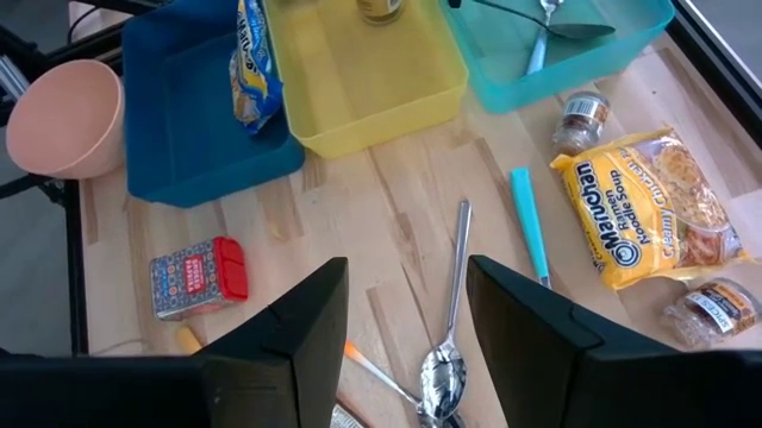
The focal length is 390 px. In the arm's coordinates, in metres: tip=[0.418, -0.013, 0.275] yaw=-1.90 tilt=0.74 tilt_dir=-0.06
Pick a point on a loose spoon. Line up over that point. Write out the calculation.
Loose spoon: pixel (449, 345)
Going straight down, the gripper lands at: (460, 328)
Error right in the image ≈ -0.011 m
Error up in the image ≈ -0.015 m
Image right, in the arm's axes = (cos(yaw), sin(yaw)) = (cos(-1.90), sin(-1.90)) = (-0.323, -0.946)
Image up, in the arm's axes = (-sin(yaw), cos(yaw)) = (0.946, -0.323)
Move = error right · image right + error up · image up = -0.011 · (-0.323, -0.946) + (-0.015) · (0.946, -0.323) = (-0.011, 0.015) m
Target = tip + move = (0.418, -0.013) + (-0.011, 0.015) = (0.407, 0.002) m
Length of the move = √((-0.011)² + 0.015²) = 0.019 m
Lined up before moving (within 0.02 m)? 0.019 < 0.02, so yes
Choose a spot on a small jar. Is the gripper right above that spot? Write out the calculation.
Small jar: pixel (581, 113)
Going straight down, the gripper lands at: (460, 328)
Error right in the image ≈ 0.128 m
Error up in the image ≈ 0.194 m
Image right, in the arm's axes = (cos(yaw), sin(yaw)) = (cos(-1.90), sin(-1.90)) = (-0.323, -0.946)
Image up, in the arm's axes = (-sin(yaw), cos(yaw)) = (0.946, -0.323)
Move = error right · image right + error up · image up = 0.128 · (-0.323, -0.946) + 0.194 · (0.946, -0.323) = (0.142, -0.184) m
Target = tip + move = (0.418, -0.013) + (0.142, -0.184) = (0.560, -0.197) m
Length of the move = √(0.142² + (-0.184)²) = 0.232 m
Lined up (within 0.02 m)? 0.232 ≥ 0.02, so no
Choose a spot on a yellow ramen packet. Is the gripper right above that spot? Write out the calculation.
Yellow ramen packet: pixel (649, 220)
Going straight down, the gripper lands at: (460, 328)
Error right in the image ≈ 0.165 m
Error up in the image ≈ 0.084 m
Image right, in the arm's axes = (cos(yaw), sin(yaw)) = (cos(-1.90), sin(-1.90)) = (-0.323, -0.946)
Image up, in the arm's axes = (-sin(yaw), cos(yaw)) = (0.946, -0.323)
Move = error right · image right + error up · image up = 0.165 · (-0.323, -0.946) + 0.084 · (0.946, -0.323) = (0.026, -0.183) m
Target = tip + move = (0.418, -0.013) + (0.026, -0.183) = (0.444, -0.196) m
Length of the move = √(0.026² + (-0.183)²) = 0.185 m
Lined up (within 0.02 m)? 0.185 ≥ 0.02, so no
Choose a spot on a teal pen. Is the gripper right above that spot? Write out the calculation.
Teal pen: pixel (529, 226)
Going straight down, the gripper lands at: (460, 328)
Error right in the image ≈ 0.071 m
Error up in the image ≈ 0.093 m
Image right, in the arm's axes = (cos(yaw), sin(yaw)) = (cos(-1.90), sin(-1.90)) = (-0.323, -0.946)
Image up, in the arm's axes = (-sin(yaw), cos(yaw)) = (0.946, -0.323)
Move = error right · image right + error up · image up = 0.071 · (-0.323, -0.946) + 0.093 · (0.946, -0.323) = (0.065, -0.097) m
Target = tip + move = (0.418, -0.013) + (0.065, -0.097) = (0.483, -0.110) m
Length of the move = √(0.065² + (-0.097)²) = 0.117 m
Lined up (within 0.02 m)? 0.117 ≥ 0.02, so no
